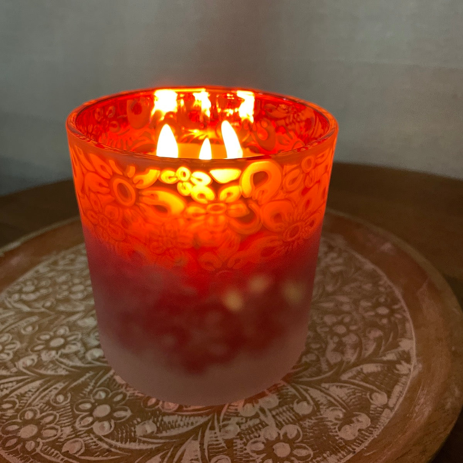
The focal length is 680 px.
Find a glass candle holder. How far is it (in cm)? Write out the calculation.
Position in the image: (201, 233)
Opposite edges: (198, 89), (205, 404)
Size in the image = sqrt((205 - 198)^2 + (404 - 89)^2) = 315 px
Actual size: about 12.5 cm
Distance from the camera = focal length * actual size / size in the image = 680 * 12.5 / 315 = 27.0 cm
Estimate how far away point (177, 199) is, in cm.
24.5
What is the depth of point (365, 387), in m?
0.289
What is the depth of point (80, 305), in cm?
34.8
